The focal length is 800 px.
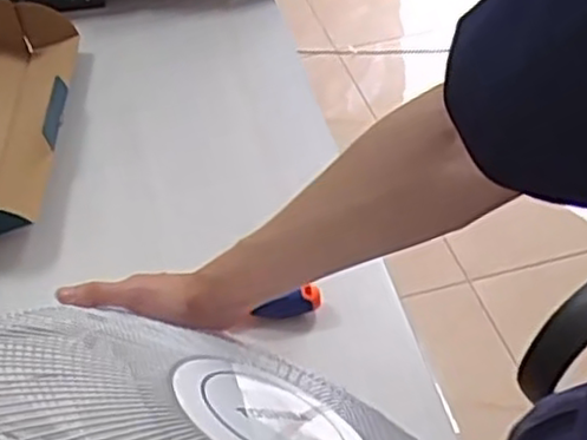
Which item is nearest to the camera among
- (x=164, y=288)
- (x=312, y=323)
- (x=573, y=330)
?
(x=164, y=288)

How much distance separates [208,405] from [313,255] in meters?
0.123

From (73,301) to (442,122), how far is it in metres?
0.328

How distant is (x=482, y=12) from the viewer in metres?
0.448

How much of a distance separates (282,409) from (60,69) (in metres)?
0.647

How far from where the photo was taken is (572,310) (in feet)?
3.127

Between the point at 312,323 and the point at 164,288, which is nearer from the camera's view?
the point at 164,288

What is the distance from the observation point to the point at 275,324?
798 mm

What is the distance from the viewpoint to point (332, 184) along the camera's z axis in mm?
524

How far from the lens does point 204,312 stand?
0.627 m

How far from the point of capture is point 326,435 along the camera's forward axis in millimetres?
532

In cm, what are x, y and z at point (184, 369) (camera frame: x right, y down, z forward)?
(-7.3, 9.9, 53.6)

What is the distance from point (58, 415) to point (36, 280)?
1.099 feet

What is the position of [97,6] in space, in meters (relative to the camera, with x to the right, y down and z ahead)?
(-0.272, -0.297, 1.068)

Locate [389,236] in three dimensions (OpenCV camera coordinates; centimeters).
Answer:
(6.0, 1.0, 52.1)

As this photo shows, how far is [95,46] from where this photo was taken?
1.042 m

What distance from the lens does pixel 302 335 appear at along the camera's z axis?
804 mm

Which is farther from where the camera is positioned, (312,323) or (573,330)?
(573,330)

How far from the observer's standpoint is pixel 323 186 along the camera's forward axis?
1.739ft

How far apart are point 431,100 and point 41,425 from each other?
1.069 feet

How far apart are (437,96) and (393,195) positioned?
0.067 meters

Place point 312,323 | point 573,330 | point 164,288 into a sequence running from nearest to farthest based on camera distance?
point 164,288 < point 312,323 < point 573,330
